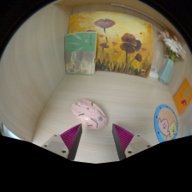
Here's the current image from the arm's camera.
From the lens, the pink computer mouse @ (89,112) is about 198 millimetres away.
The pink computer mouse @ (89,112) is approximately 63 millimetres in width.
